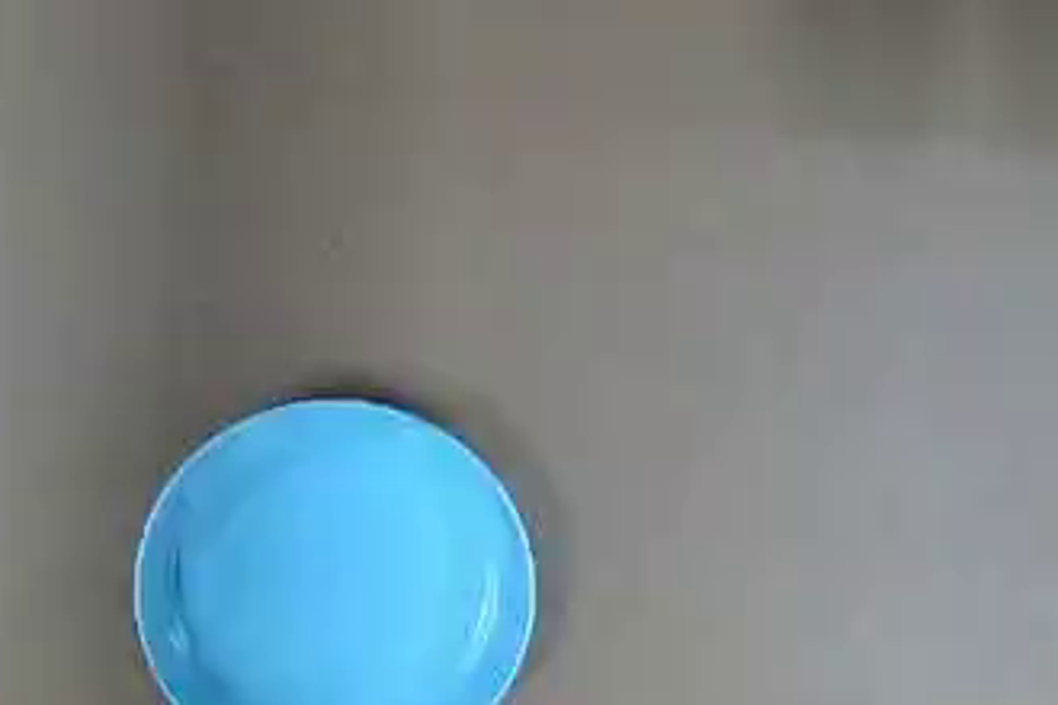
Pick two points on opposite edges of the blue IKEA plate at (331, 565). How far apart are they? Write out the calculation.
True span ~ 19.9 cm
Edges: (136, 592), (533, 592)
Apparent span = 533 - 136 = 397 px
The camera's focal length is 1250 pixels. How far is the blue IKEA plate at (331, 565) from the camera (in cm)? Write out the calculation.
Distance = focal length * true span / apparent span = 1250 * 19.9 / 397 = 62.7 cm
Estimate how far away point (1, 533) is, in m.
0.631
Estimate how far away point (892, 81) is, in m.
0.605
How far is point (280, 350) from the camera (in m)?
0.621
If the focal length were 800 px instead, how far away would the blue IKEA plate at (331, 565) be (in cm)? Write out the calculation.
Distance = focal length * true span / apparent span = 800 * 19.9 / 397 = 40.1 cm
